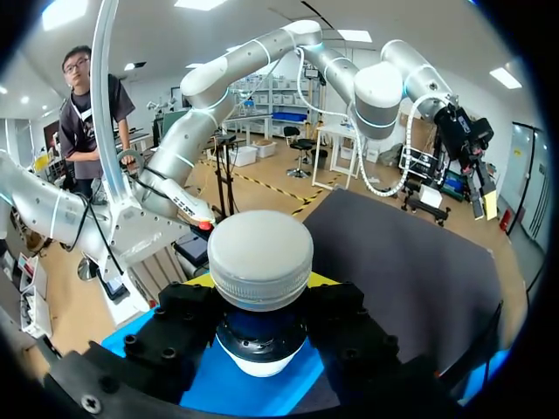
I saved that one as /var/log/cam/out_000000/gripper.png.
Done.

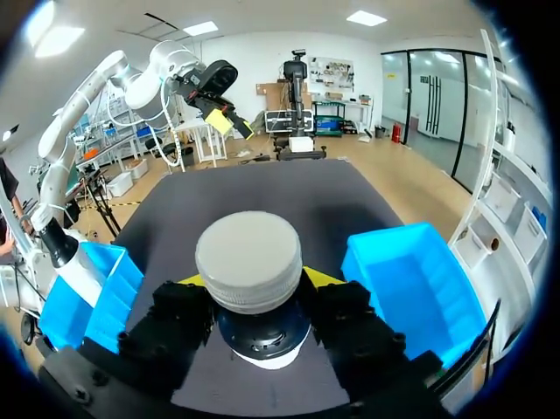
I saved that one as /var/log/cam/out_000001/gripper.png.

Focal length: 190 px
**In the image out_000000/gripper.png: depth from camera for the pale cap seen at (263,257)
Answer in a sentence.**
The pale cap seen at (263,257) sits about 6.6 centimetres away.

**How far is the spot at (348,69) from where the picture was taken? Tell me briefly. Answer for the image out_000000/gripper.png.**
Looks like 34.1 centimetres.

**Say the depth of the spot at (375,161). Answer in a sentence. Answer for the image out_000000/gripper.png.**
The camera is 332.2 centimetres from the spot at (375,161).

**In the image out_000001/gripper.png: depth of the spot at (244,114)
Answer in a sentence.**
The camera is 393.1 centimetres from the spot at (244,114).

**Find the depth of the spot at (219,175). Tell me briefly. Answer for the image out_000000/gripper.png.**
Maybe 141.1 centimetres.

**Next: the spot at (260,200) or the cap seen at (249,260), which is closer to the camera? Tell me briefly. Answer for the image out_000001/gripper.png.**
The cap seen at (249,260).

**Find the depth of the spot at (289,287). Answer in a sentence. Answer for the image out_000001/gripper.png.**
That's 6.5 centimetres.

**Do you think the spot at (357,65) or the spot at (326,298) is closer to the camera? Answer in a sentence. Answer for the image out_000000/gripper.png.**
The spot at (326,298) is nearer.

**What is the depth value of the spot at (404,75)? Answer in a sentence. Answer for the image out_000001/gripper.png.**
Its depth is about 256.6 centimetres.

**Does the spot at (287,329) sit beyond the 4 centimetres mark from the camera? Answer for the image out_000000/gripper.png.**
Yes

